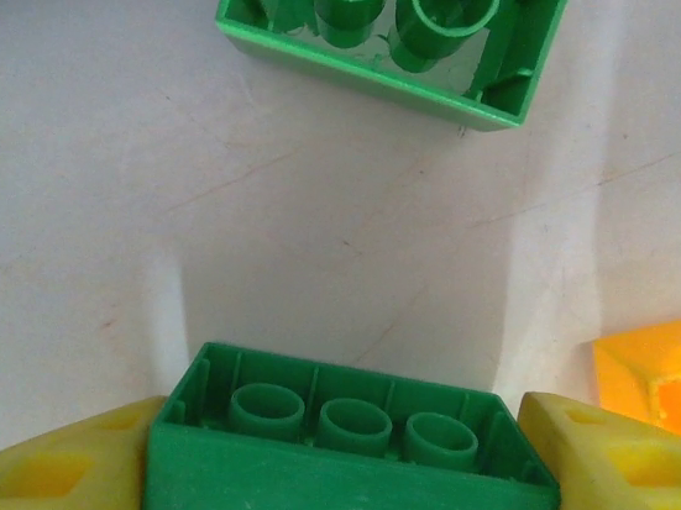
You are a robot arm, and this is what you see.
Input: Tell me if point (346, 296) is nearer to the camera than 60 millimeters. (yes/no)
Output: no
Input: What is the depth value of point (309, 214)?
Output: 97 millimeters
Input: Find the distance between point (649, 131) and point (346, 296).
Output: 69 millimeters
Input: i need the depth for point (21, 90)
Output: 91 millimeters
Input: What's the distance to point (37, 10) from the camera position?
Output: 88 millimeters
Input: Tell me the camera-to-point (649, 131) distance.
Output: 95 millimeters
